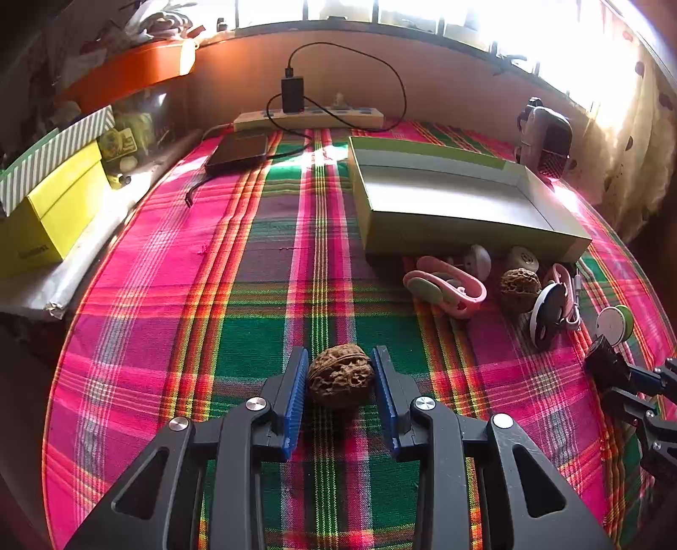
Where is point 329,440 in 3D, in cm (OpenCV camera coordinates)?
(-0.4, 6.8, 10.3)

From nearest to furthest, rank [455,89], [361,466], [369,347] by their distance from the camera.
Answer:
[361,466] → [369,347] → [455,89]

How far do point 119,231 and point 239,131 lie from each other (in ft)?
0.79

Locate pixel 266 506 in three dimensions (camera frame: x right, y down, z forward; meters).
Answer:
(-0.031, 0.094, 0.080)

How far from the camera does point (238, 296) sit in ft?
0.50

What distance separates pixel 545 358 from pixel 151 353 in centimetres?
24.6

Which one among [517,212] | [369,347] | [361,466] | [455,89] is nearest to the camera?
[361,466]

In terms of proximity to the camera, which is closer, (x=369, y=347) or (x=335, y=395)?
(x=335, y=395)

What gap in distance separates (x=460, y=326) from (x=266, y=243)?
0.468ft

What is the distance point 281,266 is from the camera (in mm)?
169

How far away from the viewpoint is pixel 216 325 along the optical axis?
138mm

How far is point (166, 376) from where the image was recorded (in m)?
0.12

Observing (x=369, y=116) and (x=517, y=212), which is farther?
(x=369, y=116)

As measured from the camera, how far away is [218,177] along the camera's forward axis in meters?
0.25

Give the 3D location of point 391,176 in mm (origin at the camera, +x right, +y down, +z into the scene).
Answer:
(55, -116, 251)

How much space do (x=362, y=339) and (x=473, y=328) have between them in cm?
6.9

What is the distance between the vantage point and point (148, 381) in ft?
0.36

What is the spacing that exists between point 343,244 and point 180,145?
16.38 inches

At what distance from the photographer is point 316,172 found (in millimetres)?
251

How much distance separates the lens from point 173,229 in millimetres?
195

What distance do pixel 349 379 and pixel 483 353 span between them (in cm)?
8.5

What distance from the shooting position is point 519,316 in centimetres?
14.8

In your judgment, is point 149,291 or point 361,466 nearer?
point 361,466
